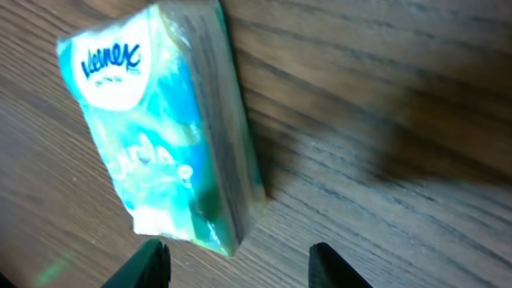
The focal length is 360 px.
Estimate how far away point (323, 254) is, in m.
0.084
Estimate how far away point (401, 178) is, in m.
0.098
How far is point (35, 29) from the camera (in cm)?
16.1
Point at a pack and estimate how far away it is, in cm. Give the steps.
Pixel: (163, 120)
Edge pixels: (135, 14), (194, 243)
Span in the image = √((194 − 135)² + (243 − 14)²) = 236 px
Physical span ≈ 6.8 cm
Distance = focal length × physical span / span in the image = 360 × 6.8 / 236 = 10.4 cm
